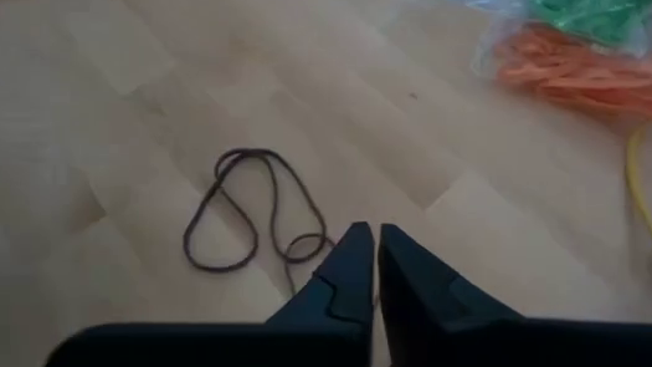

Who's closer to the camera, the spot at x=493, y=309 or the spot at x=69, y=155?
spot at x=493, y=309
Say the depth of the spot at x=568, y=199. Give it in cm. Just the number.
22.9
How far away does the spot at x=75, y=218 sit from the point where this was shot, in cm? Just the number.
20.9
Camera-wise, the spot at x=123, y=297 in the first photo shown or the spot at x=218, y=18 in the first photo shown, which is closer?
spot at x=123, y=297 in the first photo shown
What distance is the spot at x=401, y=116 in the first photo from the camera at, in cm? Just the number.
25.3
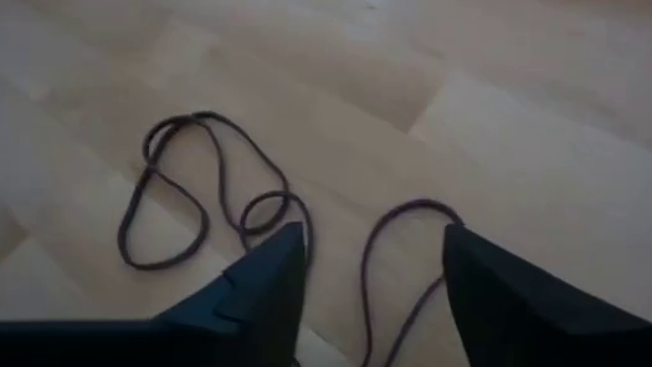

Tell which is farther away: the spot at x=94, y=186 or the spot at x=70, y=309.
spot at x=94, y=186
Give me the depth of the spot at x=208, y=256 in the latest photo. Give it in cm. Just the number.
15.9
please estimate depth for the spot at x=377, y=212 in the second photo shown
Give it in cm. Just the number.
15.6
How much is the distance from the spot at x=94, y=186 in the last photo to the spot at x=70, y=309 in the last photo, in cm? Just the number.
5.4
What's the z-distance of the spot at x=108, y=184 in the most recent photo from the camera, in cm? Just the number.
18.2
